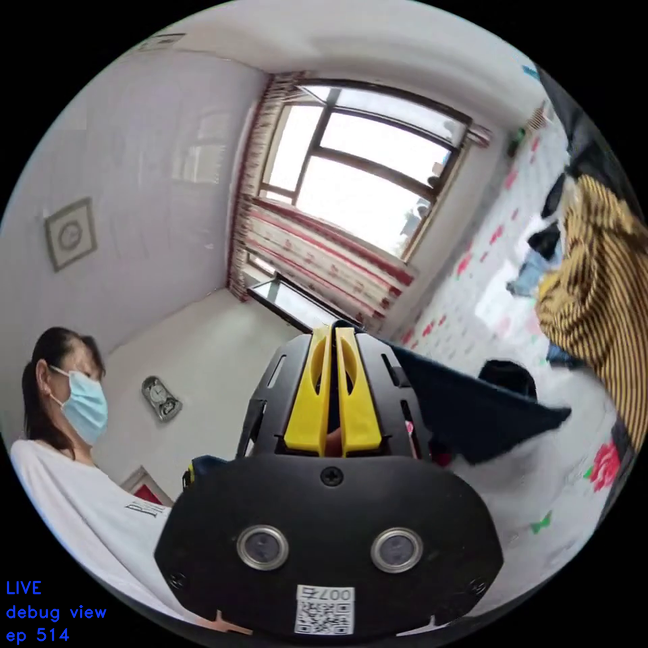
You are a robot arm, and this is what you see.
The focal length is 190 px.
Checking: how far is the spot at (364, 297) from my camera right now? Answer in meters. 2.09
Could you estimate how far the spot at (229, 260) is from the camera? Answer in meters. 2.75
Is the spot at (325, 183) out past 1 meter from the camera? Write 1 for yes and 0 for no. 1
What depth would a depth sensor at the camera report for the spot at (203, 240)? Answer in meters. 2.14
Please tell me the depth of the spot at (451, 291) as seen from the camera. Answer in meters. 1.20
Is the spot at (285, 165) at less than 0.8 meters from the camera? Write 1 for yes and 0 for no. 0
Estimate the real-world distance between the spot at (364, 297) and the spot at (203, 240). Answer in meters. 2.32
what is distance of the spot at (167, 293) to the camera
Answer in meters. 2.08
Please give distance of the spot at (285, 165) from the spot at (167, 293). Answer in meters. 2.37
